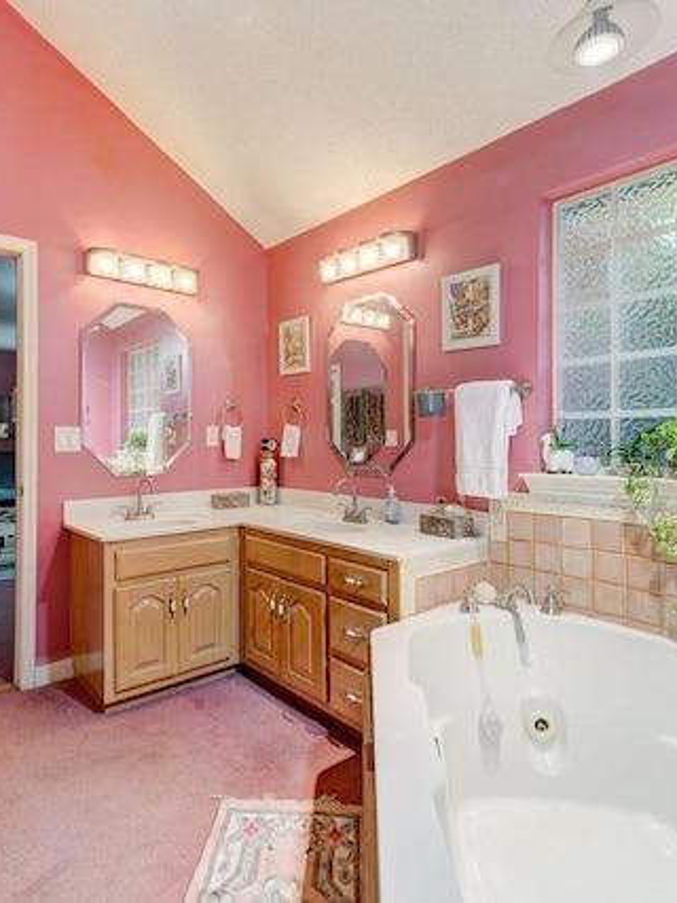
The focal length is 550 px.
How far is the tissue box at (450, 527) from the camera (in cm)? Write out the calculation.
Edges: (418, 525), (474, 526)
Physical span ≈ 23.6 cm
Span in pixels = √((474 - 418)² + (526 - 525)²) = 56 px
Distance = focal length · physical span / span in pixels = 550 · 23.6 / 56 = 231.8 cm
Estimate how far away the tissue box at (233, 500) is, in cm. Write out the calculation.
Edges: (210, 501), (250, 499)
Physical span ≈ 23.7 cm
Span in pixels = √((250 - 210)² + (501 - 499)²) = 40 px
Distance = focal length · physical span / span in pixels = 550 · 23.7 / 40 = 325.9 cm
